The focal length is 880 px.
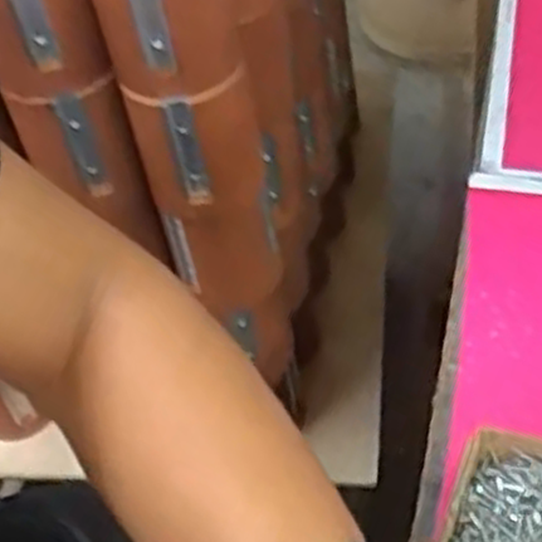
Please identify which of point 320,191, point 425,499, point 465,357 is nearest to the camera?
point 425,499

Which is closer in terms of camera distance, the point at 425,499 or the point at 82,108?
the point at 425,499

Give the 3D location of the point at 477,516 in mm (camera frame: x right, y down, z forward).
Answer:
(99, 117, 425)

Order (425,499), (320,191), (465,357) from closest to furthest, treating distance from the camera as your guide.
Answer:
(425,499) < (465,357) < (320,191)

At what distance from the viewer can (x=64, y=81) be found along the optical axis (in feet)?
1.759

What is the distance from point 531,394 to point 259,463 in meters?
0.219

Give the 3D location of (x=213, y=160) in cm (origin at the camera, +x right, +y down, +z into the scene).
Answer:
(-3.7, -7.2, 57.1)

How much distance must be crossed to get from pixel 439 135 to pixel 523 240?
1049mm

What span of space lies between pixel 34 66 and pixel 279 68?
0.598 ft

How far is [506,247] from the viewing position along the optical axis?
0.581m

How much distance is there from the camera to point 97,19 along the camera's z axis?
516 mm

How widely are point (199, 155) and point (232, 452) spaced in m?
0.248

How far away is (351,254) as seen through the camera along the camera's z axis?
93.7 centimetres

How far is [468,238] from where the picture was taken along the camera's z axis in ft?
1.944

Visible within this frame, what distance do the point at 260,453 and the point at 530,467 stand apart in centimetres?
15.5

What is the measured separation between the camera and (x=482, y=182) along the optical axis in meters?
0.620

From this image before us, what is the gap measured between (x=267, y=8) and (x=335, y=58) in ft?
1.036

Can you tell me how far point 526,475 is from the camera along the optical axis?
1.431 feet

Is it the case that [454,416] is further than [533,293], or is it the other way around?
[533,293]

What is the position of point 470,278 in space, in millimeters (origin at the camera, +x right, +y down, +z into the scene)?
(130, 5, 569)

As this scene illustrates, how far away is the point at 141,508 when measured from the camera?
369 millimetres

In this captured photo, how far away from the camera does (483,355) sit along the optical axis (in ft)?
1.750

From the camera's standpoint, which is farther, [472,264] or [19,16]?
[472,264]
